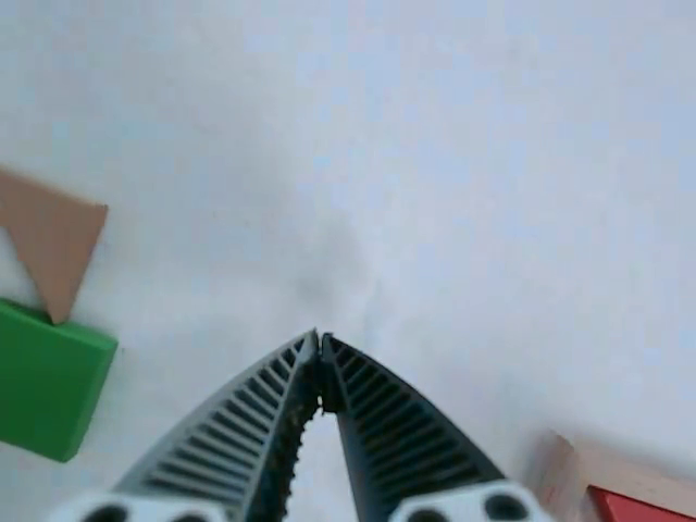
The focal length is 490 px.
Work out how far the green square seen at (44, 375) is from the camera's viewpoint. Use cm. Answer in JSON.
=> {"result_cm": 13.0}
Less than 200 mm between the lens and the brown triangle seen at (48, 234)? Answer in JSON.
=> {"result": true}
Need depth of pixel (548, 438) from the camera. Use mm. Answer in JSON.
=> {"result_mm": 154}
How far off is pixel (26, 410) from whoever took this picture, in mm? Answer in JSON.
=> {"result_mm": 131}
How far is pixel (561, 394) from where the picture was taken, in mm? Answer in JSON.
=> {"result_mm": 153}
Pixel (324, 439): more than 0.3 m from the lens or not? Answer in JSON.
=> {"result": false}
